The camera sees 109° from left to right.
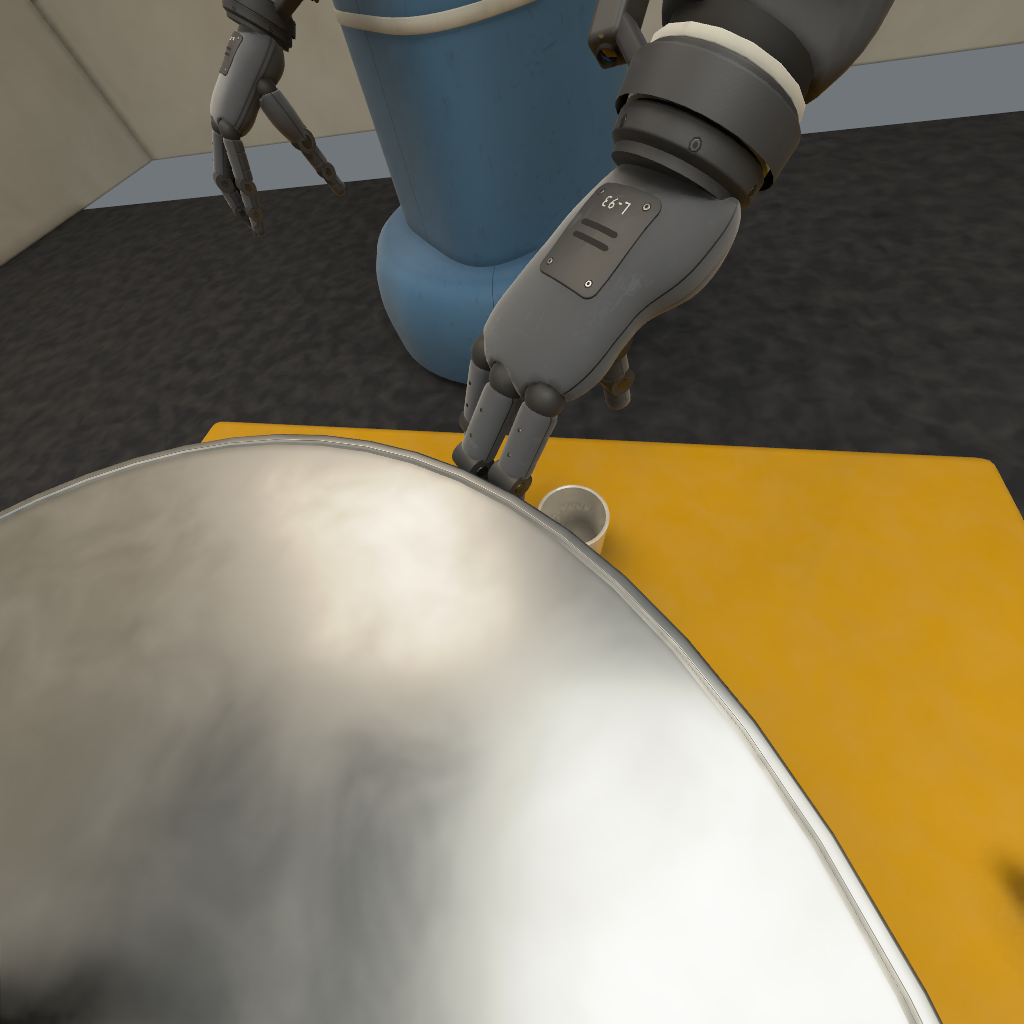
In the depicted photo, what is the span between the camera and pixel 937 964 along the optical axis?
0.954ft

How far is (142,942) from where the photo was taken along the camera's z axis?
118mm

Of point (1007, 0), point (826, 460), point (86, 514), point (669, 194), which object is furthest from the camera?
point (1007, 0)

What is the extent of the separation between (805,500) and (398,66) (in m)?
0.75

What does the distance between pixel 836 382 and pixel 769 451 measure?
25.6 centimetres

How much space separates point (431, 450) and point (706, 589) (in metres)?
0.46

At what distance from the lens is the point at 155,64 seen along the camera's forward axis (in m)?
1.56

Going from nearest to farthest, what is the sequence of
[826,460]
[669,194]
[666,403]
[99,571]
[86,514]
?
[669,194], [99,571], [86,514], [826,460], [666,403]

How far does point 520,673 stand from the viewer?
141 millimetres

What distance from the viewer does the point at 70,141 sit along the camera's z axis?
1596mm

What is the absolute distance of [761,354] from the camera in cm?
69.0

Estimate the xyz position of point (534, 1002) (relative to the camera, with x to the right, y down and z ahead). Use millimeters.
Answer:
(6, 135, 100)

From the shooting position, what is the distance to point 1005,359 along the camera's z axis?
611mm

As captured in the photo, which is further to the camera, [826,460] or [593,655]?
[826,460]

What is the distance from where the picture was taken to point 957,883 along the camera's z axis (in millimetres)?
310

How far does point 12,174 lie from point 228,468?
8.416 ft

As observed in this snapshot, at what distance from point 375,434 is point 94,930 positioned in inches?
24.17

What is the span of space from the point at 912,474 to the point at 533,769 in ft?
2.15

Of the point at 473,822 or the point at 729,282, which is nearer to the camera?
the point at 473,822

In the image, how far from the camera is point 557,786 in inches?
4.82

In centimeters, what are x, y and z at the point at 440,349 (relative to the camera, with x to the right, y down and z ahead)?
(-13.4, -30.5, 68.4)

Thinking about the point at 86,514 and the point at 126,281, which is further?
the point at 126,281

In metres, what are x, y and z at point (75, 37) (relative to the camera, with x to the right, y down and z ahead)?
(-1.835, -1.995, 1.532)
